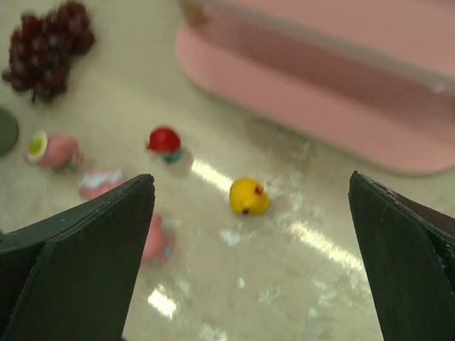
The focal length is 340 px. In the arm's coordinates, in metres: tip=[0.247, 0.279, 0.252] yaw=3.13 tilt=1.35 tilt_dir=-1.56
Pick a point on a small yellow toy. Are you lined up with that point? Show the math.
Small yellow toy: pixel (249, 199)
Spot straight below the gripper: (276, 257)
Error right in the picture ~ -0.023 m
Error up in the picture ~ 0.047 m
Picture right, in the arm's axes = (cos(yaw), sin(yaw)) = (cos(3.13), sin(3.13)) = (-1.000, 0.012)
Picture up, in the arm's axes = (-sin(yaw), cos(yaw)) = (-0.012, -1.000)
Move = error right * picture right + error up * picture up = -0.023 * (-1.000, 0.012) + 0.047 * (-0.012, -1.000) = (0.022, -0.047) m
Target = tip + move = (0.247, 0.279) + (0.022, -0.047) = (0.269, 0.232) m
Length of the move = sqrt(0.022**2 + (-0.047)**2) = 0.052 m
Lined up (within 0.02 m)? 0.052 >= 0.02, so no
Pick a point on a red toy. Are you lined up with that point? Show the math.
Red toy: pixel (164, 143)
Spot straight below the gripper: (276, 257)
Error right in the picture ~ -0.116 m
Error up in the picture ~ 0.114 m
Picture right, in the arm's axes = (cos(yaw), sin(yaw)) = (cos(3.13), sin(3.13)) = (-1.000, 0.012)
Picture up, in the arm's axes = (-sin(yaw), cos(yaw)) = (-0.012, -1.000)
Move = error right * picture right + error up * picture up = -0.116 * (-1.000, 0.012) + 0.114 * (-0.012, -1.000) = (0.115, -0.115) m
Target = tip + move = (0.247, 0.279) + (0.115, -0.115) = (0.362, 0.164) m
Length of the move = sqrt(0.115**2 + (-0.115)**2) = 0.163 m
Lined up (within 0.02 m)? 0.163 >= 0.02, so no
